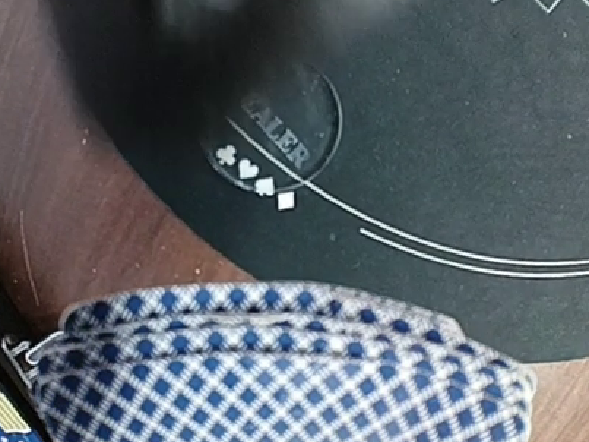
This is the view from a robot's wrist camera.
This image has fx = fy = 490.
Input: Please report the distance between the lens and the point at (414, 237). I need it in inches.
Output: 8 in.
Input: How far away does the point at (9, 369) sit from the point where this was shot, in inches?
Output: 9 in.
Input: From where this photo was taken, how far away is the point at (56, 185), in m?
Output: 0.23 m.
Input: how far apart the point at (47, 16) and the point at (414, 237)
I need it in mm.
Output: 211 mm.
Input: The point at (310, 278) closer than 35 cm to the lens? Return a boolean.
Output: True
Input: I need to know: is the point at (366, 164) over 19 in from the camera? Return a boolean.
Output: False
